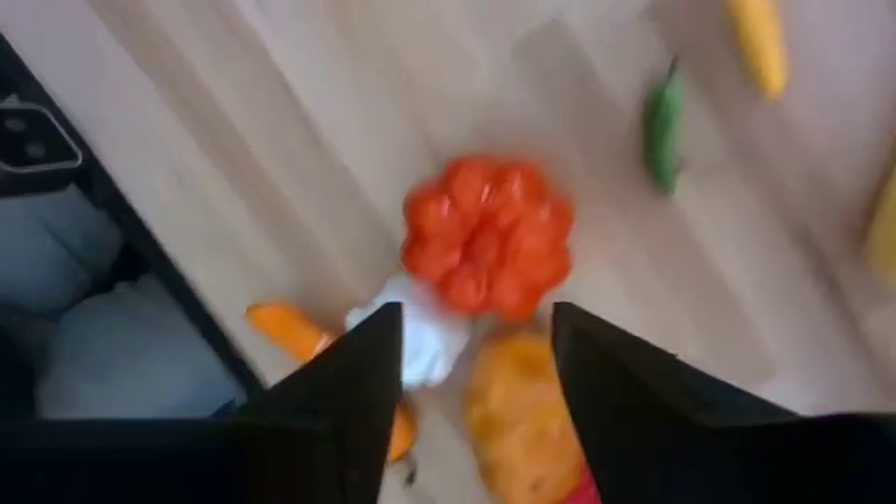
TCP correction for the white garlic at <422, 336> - Left by 2.2 centimeters, then down by 6.3 centimeters.
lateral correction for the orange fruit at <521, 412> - Right by 2.5 centimeters.
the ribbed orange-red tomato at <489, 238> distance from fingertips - 8.7 centimeters.
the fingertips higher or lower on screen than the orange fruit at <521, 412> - Higher.
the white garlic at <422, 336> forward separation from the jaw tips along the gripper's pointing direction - 9.8 centimeters.
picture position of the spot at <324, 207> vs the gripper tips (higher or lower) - Higher.
